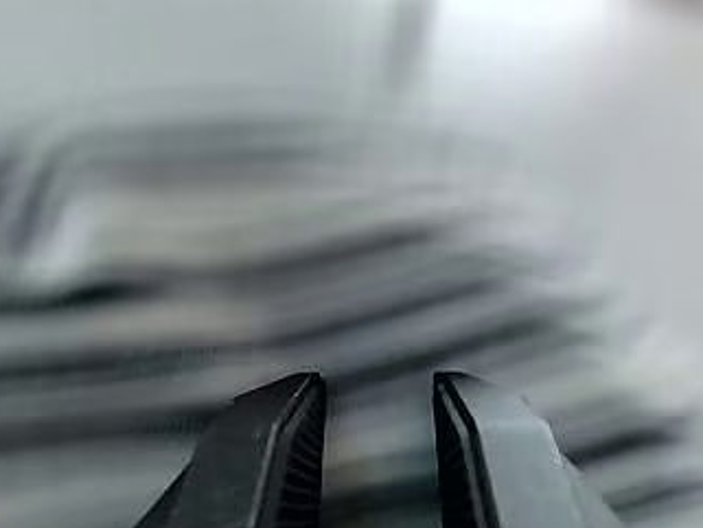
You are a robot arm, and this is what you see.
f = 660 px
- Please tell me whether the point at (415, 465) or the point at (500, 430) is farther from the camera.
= point at (415, 465)
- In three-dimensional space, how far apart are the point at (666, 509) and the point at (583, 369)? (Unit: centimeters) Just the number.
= 2.6
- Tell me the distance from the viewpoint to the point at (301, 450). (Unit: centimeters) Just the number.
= 7.8
